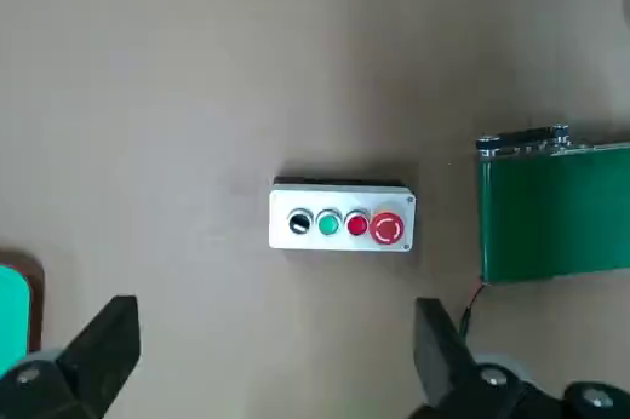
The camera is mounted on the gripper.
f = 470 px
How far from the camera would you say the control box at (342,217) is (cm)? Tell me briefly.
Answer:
The depth is 54.6 cm.
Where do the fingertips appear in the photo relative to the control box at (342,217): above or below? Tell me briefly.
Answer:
In the photo, the fingertips are below the control box at (342,217).
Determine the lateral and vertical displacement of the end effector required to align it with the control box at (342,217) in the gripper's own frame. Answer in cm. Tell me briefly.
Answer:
It's 4.5 cm right and 7.3 cm down.
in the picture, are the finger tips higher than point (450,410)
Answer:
Yes.
